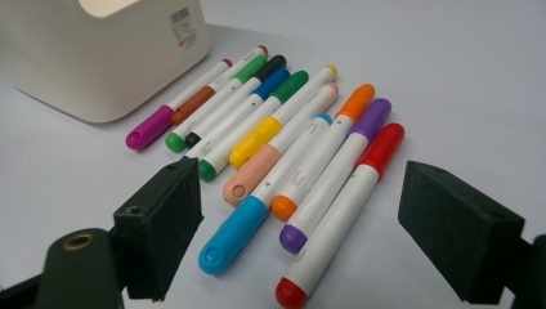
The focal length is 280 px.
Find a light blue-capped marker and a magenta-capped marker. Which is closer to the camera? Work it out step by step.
Light blue-capped marker: at (233, 234), depth ≈ 15.5 cm
Magenta-capped marker: at (151, 129), depth ≈ 23.7 cm
Compare the depths: 15.5 < 23.7
Answer: light blue-capped marker
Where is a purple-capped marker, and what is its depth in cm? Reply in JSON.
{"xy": [329, 175], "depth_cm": 17.7}
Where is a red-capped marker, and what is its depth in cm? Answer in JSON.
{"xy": [341, 213], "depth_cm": 15.8}
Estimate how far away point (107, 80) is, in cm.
23.7
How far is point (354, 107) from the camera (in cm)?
21.5
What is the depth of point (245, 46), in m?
0.342
